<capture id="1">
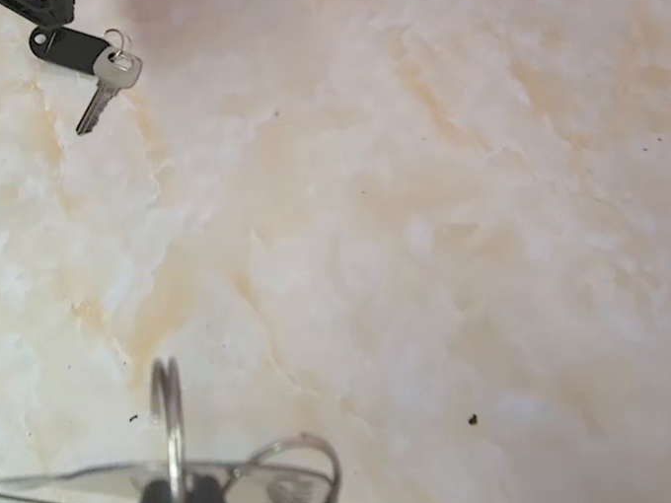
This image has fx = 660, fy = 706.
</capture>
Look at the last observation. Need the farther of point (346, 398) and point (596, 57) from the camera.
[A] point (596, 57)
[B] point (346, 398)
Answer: [A] point (596, 57)
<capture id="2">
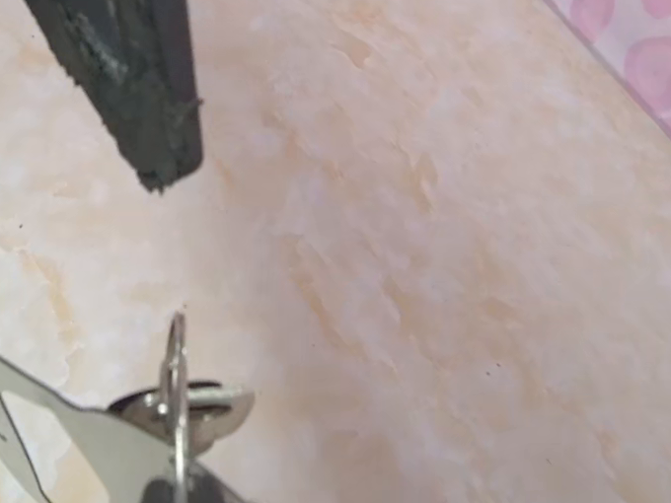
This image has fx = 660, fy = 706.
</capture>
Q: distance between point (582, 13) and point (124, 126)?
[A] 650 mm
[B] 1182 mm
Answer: [A] 650 mm
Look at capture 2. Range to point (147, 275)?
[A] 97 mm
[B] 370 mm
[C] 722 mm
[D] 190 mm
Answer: [B] 370 mm
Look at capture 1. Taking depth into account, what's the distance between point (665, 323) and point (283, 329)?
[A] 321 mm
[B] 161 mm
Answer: [B] 161 mm
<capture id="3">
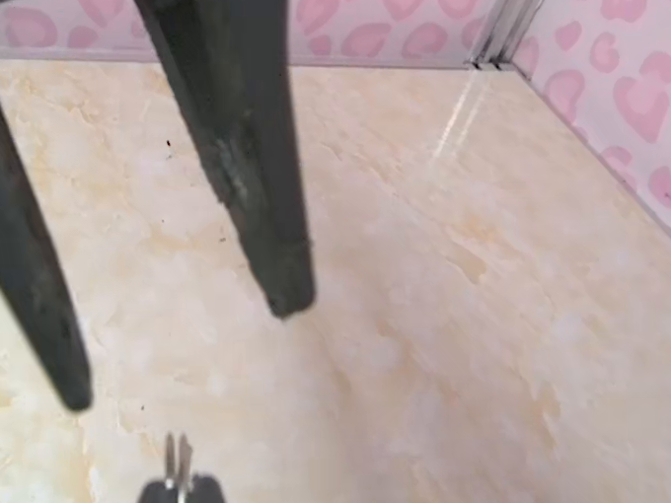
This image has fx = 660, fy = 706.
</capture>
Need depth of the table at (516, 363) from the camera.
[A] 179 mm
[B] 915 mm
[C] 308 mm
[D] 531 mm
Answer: [D] 531 mm
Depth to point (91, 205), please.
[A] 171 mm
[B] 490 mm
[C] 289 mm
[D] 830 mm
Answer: [B] 490 mm
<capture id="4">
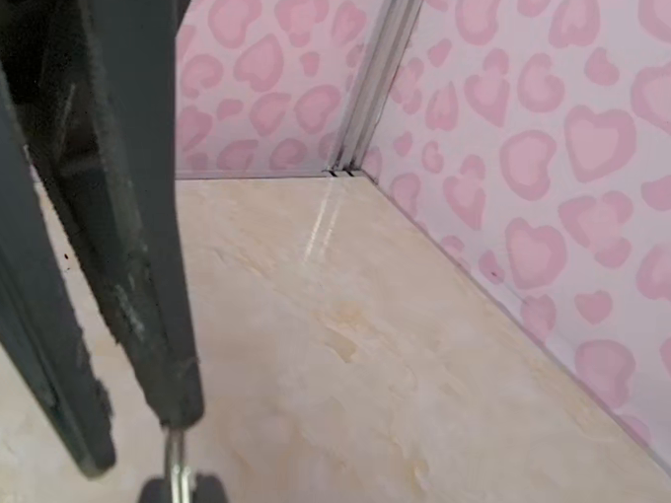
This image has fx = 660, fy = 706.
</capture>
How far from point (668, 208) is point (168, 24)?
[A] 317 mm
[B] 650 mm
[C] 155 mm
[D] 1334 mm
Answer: [B] 650 mm
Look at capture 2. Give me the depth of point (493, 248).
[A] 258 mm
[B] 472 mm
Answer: [B] 472 mm
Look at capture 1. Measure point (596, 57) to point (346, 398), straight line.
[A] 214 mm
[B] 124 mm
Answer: [A] 214 mm
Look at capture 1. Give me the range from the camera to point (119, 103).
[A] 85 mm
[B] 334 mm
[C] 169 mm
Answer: [B] 334 mm
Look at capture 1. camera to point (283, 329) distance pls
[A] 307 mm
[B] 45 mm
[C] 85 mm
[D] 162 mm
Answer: [A] 307 mm
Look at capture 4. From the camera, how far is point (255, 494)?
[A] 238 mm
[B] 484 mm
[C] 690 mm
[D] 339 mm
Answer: [B] 484 mm
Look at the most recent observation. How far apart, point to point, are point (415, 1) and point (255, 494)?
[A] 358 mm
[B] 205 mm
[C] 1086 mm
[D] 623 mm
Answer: [D] 623 mm
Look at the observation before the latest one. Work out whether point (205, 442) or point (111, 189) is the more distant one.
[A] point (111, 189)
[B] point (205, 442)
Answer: [A] point (111, 189)
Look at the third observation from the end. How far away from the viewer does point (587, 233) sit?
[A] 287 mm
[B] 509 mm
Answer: [B] 509 mm
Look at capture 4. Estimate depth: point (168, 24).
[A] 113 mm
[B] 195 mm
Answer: [A] 113 mm
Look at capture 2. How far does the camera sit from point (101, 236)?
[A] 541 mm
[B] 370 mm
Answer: [B] 370 mm
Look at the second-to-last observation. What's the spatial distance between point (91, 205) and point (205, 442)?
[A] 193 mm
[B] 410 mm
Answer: [A] 193 mm
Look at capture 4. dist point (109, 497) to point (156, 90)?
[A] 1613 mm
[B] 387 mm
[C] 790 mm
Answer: [B] 387 mm
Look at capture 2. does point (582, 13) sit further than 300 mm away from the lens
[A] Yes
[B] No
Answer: [A] Yes
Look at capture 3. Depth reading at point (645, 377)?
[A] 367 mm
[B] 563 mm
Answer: [B] 563 mm
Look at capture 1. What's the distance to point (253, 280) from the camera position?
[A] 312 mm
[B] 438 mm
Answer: [A] 312 mm
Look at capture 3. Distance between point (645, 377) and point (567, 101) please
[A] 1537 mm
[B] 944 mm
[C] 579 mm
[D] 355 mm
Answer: [D] 355 mm
